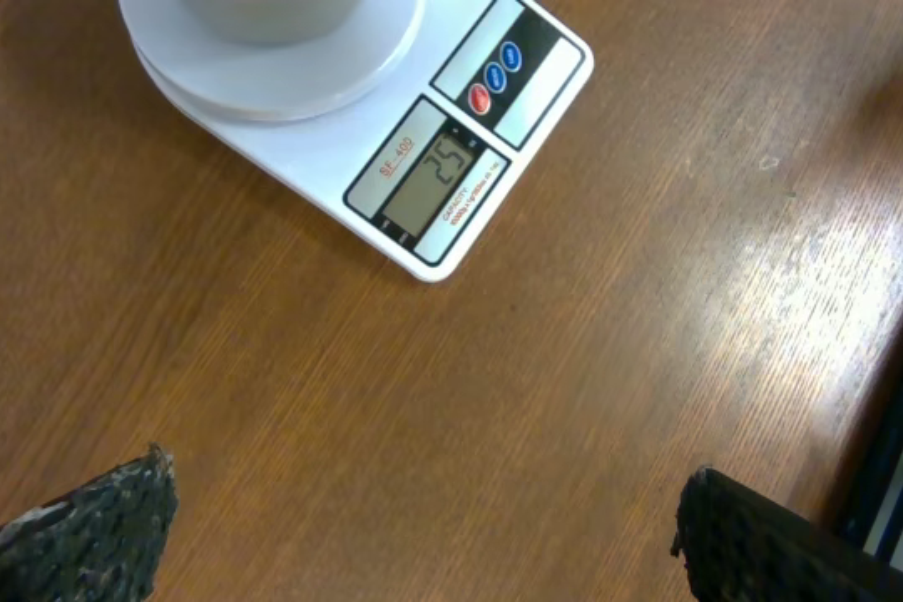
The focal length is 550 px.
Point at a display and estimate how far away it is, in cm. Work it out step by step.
Position in the image: (447, 159)
Edges: (398, 225), (461, 142)
Size in the image = sqrt((461 - 398)^2 + (225 - 142)^2) = 104 px
Actual size ≈ 5.2 cm
Depth = focal length * actual size / size in the image = 550 * 5.2 / 104 = 27.5 cm
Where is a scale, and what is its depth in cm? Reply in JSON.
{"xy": [395, 114], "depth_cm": 26.4}
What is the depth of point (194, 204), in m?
0.274
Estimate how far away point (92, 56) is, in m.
0.284
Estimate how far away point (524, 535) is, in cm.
25.8
